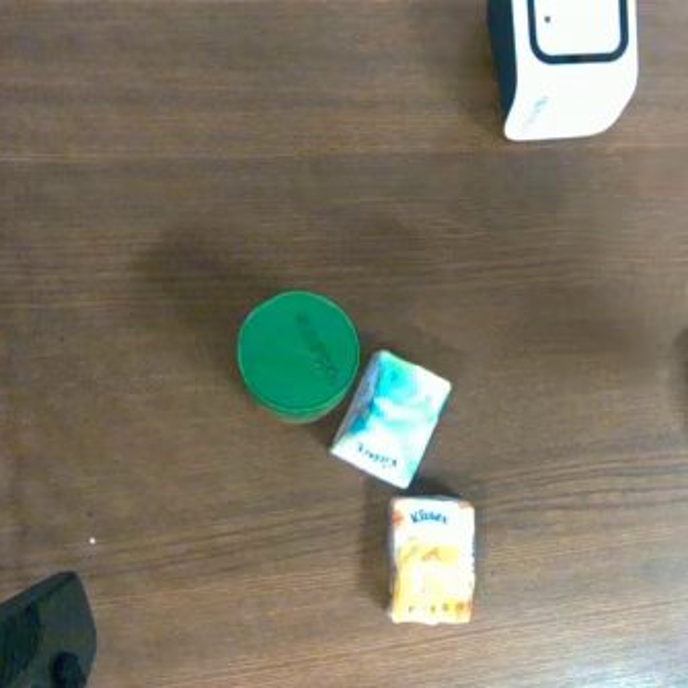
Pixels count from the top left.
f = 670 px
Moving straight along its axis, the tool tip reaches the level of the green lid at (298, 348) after 26 centimeters.
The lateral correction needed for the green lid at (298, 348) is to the left.
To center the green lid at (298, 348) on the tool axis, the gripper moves 7 centimeters left and 8 centimeters down.
